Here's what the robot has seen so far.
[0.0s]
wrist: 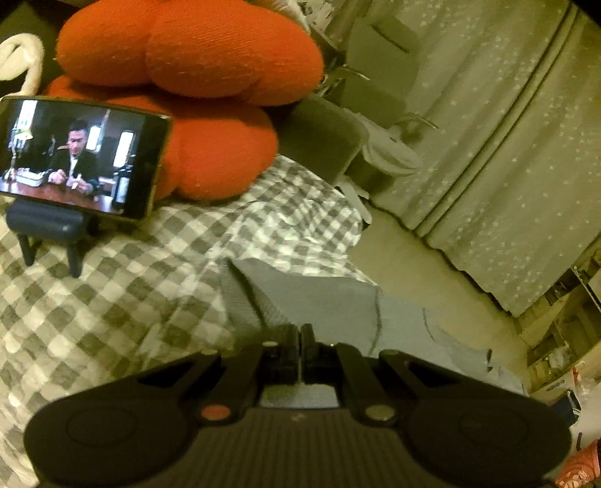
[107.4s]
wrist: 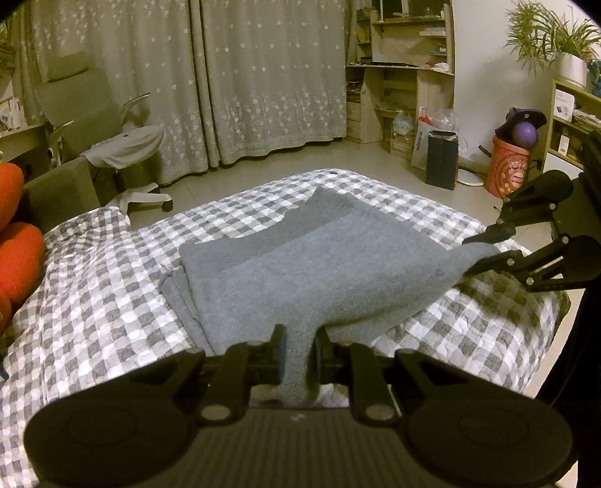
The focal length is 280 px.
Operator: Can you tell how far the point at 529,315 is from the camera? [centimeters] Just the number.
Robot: 23.4
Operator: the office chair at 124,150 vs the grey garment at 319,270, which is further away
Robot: office chair
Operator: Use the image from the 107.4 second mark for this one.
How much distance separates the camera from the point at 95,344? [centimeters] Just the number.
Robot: 23.0
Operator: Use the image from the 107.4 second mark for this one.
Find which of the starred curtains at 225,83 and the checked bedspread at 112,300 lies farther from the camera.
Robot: starred curtains
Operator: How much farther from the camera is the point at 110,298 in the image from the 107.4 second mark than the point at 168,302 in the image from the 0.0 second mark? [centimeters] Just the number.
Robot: 8.3
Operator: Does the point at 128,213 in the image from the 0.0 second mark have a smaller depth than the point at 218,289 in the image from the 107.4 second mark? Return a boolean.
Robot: true
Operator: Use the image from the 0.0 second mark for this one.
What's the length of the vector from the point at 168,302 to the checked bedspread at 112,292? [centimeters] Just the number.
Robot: 5.0
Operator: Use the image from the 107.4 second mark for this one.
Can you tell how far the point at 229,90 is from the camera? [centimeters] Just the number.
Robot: 162.5
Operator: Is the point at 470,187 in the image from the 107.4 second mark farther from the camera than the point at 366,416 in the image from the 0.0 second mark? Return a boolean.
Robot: true
